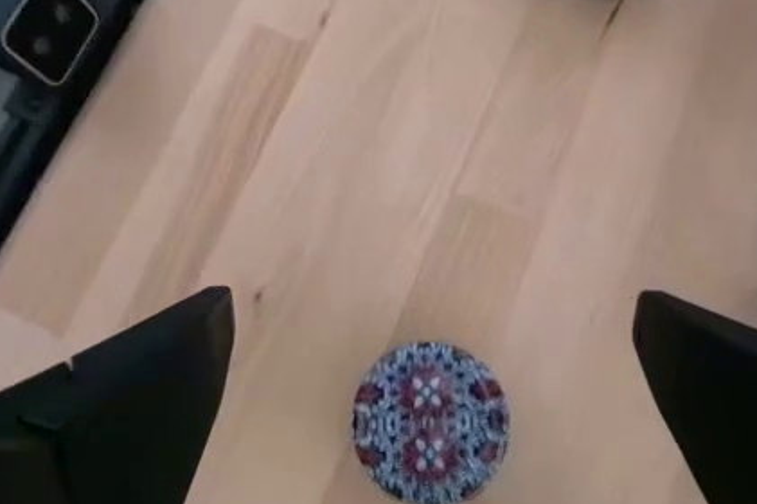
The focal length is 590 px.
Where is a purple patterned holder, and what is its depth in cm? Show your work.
Position in the image: (430, 418)
Endpoints: (353, 425), (507, 425)
Size in the image = 507 - 353 = 154 px
Physical size ≈ 6.1 cm
Distance = focal length · physical size / size in the image = 590 · 6.1 / 154 = 23.4 cm
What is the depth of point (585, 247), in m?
0.282
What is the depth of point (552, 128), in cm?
29.4
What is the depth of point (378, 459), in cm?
22.5
